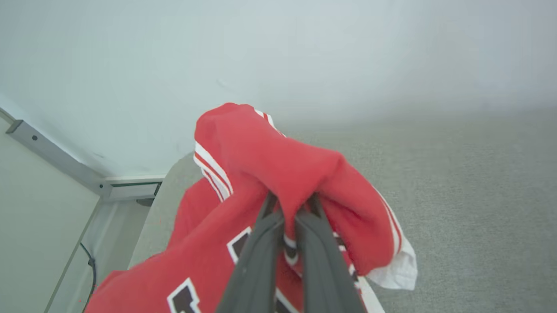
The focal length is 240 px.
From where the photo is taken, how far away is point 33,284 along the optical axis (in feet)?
1.783

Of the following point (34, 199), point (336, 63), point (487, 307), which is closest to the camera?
point (487, 307)

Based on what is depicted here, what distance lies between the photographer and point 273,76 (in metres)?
0.451

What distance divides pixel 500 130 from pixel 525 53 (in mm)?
167

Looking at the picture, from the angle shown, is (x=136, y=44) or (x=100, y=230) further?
(x=100, y=230)

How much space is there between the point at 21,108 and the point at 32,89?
86 mm

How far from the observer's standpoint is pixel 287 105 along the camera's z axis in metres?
0.498

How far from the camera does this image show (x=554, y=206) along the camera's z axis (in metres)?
0.231

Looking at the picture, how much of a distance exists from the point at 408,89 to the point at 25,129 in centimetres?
83.7

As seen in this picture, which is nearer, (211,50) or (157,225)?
(157,225)

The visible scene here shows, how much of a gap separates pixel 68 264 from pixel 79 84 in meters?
0.465

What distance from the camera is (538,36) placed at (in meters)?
0.334

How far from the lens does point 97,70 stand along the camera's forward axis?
0.483 metres

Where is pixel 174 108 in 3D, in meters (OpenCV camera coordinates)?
(-0.229, -0.107, 0.542)

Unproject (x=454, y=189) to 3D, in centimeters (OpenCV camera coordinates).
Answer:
(20.3, 3.8, 26.8)

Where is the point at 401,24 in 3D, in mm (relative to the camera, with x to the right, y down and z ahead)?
(185, -199, 353)

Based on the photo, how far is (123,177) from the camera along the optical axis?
0.793 meters

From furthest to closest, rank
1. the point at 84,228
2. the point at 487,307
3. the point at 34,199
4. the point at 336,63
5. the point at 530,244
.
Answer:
1. the point at 84,228
2. the point at 34,199
3. the point at 336,63
4. the point at 530,244
5. the point at 487,307

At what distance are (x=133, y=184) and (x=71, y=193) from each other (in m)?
0.160

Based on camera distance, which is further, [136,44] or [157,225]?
[136,44]

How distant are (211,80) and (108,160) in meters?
0.484

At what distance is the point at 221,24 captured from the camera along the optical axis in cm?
38.8

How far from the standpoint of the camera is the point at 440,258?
0.741ft
